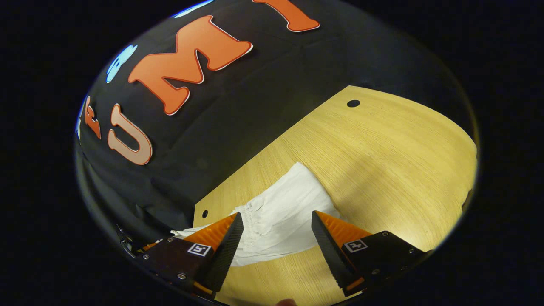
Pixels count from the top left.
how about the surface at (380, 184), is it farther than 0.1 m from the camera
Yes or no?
Yes.
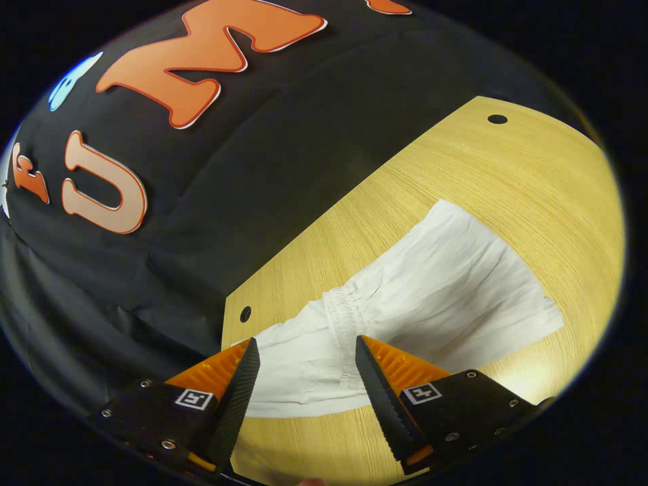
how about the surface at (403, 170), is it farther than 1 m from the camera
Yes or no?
No.
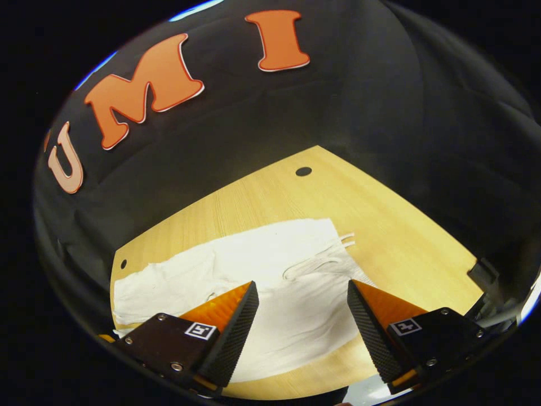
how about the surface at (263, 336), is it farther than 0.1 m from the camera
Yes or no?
Yes.
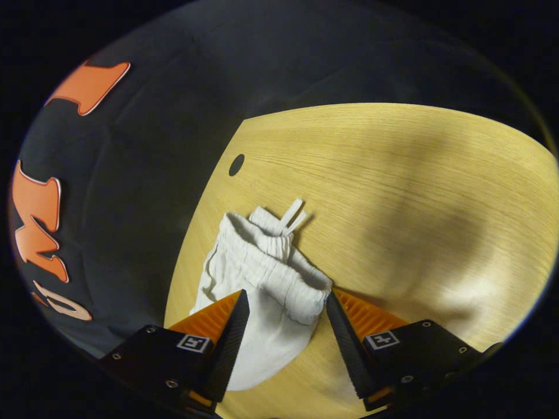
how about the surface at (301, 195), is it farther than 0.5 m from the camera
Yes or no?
No.
